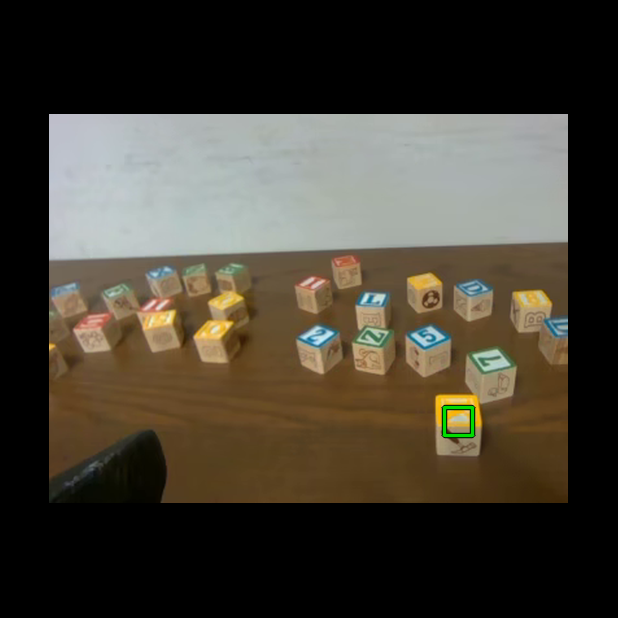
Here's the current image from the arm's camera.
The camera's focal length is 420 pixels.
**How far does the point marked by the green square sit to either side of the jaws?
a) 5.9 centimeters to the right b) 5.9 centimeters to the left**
a

